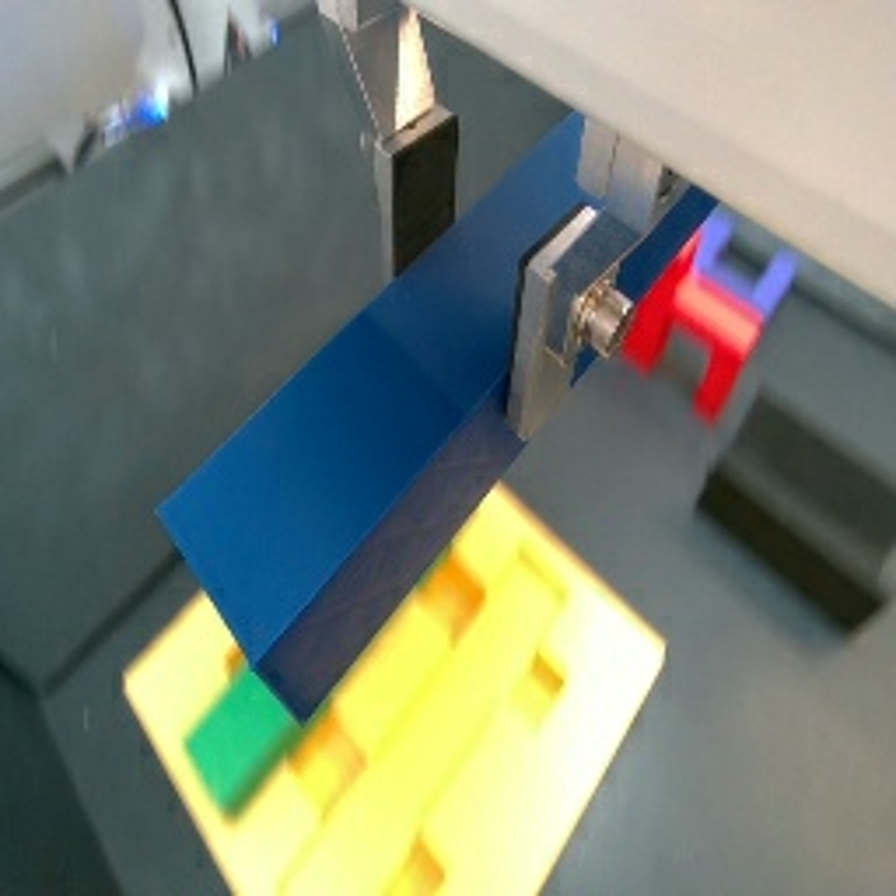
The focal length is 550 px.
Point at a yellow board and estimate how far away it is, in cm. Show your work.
Pixel: (470, 740)
Endpoints: (191, 807), (659, 640)
Size in pixels = sqrt((659 - 191)^2 + (807 - 640)^2) = 497 px
True size: about 27.4 cm
Distance = focal length * true size / size in pixels = 550 * 27.4 / 497 = 30.3 cm
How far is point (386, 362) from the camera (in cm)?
14.5
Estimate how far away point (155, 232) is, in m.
0.400
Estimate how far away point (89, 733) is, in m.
0.365
